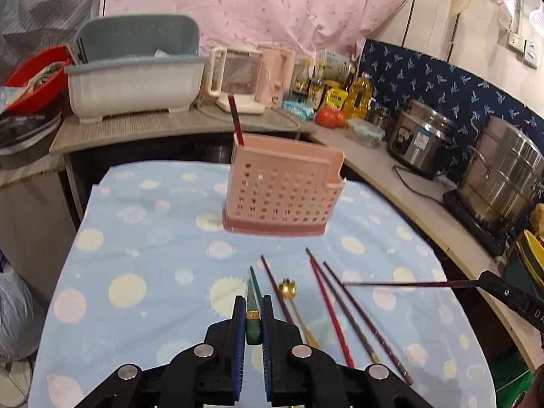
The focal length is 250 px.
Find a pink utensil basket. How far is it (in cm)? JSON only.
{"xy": [284, 185], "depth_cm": 35.7}
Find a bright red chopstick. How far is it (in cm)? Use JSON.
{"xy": [314, 266], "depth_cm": 37.8}
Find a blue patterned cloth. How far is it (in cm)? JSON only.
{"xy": [404, 74], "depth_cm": 86.1}
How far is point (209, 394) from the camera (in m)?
0.07
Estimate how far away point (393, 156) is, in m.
0.83
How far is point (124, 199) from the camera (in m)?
0.41
